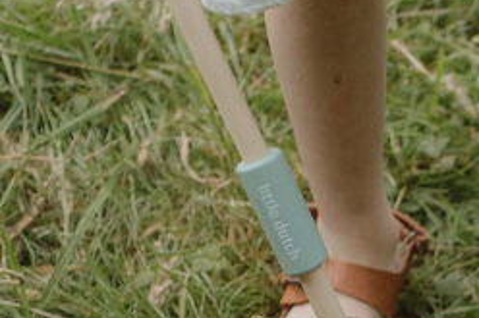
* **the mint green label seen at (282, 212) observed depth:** 0.9 meters
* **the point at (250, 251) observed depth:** 1.3 meters
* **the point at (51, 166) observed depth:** 1.4 meters
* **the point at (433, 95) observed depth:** 1.4 meters
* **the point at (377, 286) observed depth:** 1.2 meters
